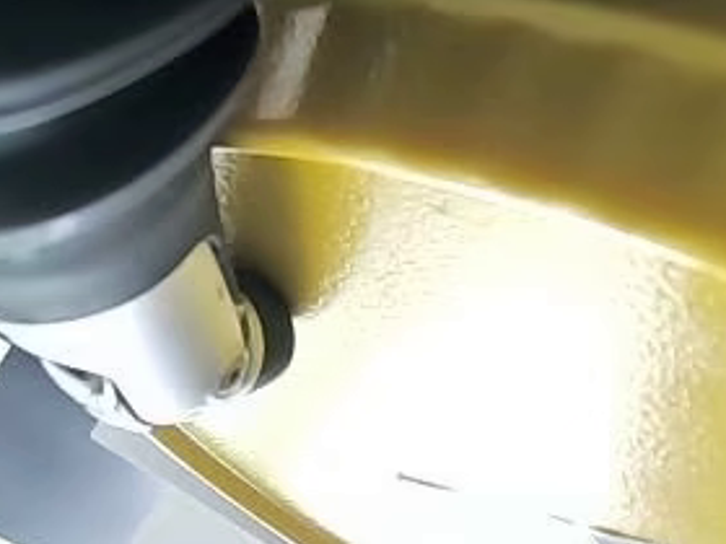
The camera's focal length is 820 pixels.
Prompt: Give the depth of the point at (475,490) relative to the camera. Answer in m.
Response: Around 0.197 metres

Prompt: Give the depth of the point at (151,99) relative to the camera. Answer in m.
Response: Around 0.062 metres

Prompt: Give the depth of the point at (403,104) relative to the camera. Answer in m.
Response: Around 0.076 metres

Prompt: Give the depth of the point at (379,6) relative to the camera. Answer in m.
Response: Around 0.078 metres

